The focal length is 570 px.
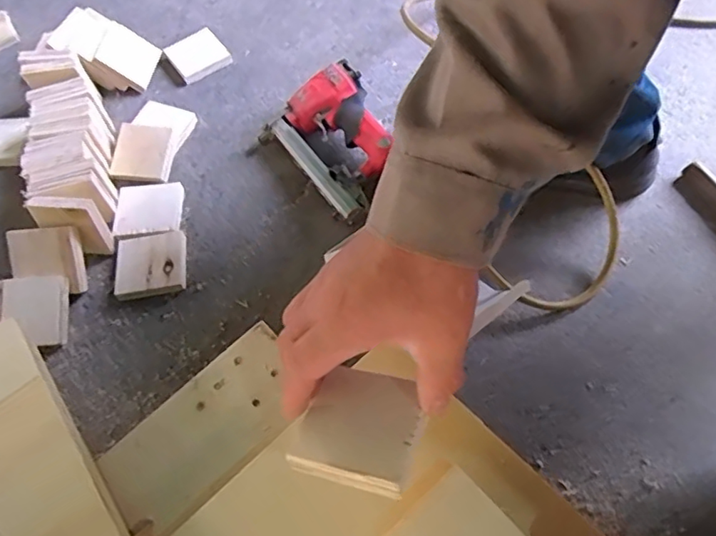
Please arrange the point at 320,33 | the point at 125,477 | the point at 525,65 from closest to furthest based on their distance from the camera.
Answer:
1. the point at 525,65
2. the point at 125,477
3. the point at 320,33

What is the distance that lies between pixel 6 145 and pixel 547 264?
68.9 cm

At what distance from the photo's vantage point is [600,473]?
0.51m

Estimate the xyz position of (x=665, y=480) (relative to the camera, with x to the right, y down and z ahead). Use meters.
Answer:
(0.269, 0.186, 0.501)

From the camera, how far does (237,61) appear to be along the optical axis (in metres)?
0.81

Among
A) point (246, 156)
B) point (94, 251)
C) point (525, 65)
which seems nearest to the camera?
point (525, 65)

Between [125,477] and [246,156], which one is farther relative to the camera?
[246,156]

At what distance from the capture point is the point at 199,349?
59.2 centimetres

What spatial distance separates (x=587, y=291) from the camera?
1.923ft

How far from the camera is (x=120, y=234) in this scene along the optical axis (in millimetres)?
659

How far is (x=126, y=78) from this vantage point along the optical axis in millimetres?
786

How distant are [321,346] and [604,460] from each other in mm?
334

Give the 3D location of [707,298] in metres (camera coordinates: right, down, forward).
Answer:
(0.355, 0.031, 0.582)

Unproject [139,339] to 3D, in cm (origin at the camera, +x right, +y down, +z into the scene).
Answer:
(-23.1, 7.6, 60.3)

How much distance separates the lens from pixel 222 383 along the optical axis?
461 mm

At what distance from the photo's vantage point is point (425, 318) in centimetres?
31.1

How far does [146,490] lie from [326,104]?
0.48 meters

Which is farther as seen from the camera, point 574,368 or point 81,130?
point 81,130

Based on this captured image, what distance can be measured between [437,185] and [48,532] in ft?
1.12

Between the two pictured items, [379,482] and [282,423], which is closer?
[379,482]

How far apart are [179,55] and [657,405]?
2.406 ft

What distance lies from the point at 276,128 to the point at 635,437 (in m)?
0.52

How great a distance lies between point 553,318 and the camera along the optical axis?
58.0 centimetres
